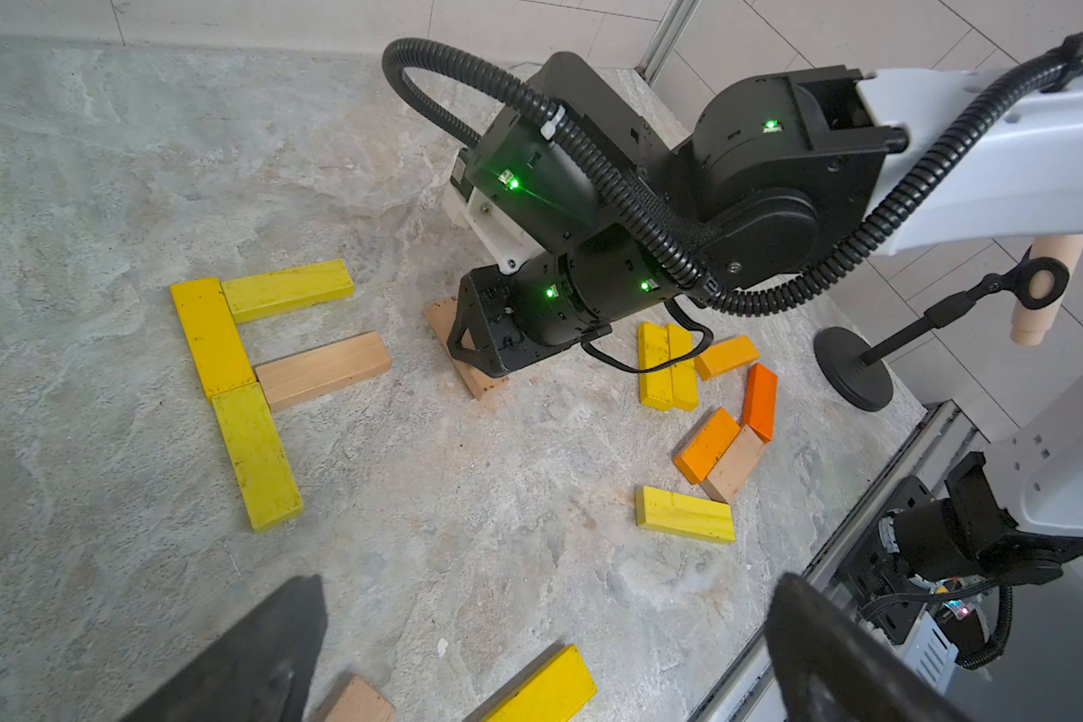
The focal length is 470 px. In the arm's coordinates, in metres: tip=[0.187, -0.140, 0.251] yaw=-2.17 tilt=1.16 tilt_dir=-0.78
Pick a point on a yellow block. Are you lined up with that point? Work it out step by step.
Yellow block: at (283, 291)
Where the gripper would land, going straight down: (394, 664)
Error right in the image: about -0.124 m
Error up in the image: about 0.213 m
Image right, in the arm's axes = (cos(yaw), sin(yaw)) = (cos(-2.17), sin(-2.17)) = (-0.564, -0.826)
Image up, in the arm's axes = (-sin(yaw), cos(yaw)) = (0.826, -0.564)
Move = error right * image right + error up * image up = -0.124 * (-0.564, -0.826) + 0.213 * (0.826, -0.564) = (0.246, -0.018) m
New position = tip + move = (0.187, -0.140) + (0.246, -0.018) = (0.433, -0.158) m
Length of the move = sqrt(0.246^2 + (-0.018)^2) = 0.247 m
Lined up (within 0.02 m)? 0.247 >= 0.02, so no
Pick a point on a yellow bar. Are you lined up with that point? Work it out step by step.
Yellow bar: at (200, 302)
Where the gripper would land, going straight down: (394, 664)
Error right in the image: about -0.169 m
Error up in the image: about 0.189 m
Image right, in the arm's axes = (cos(yaw), sin(yaw)) = (cos(-2.17), sin(-2.17)) = (-0.564, -0.826)
Image up, in the arm's axes = (-sin(yaw), cos(yaw)) = (0.826, -0.564)
Move = error right * image right + error up * image up = -0.169 * (-0.564, -0.826) + 0.189 * (0.826, -0.564) = (0.251, 0.033) m
New position = tip + move = (0.187, -0.140) + (0.251, 0.033) = (0.438, -0.107) m
Length of the move = sqrt(0.251^2 + 0.033^2) = 0.253 m
Lined up (within 0.02 m)? 0.253 >= 0.02, so no
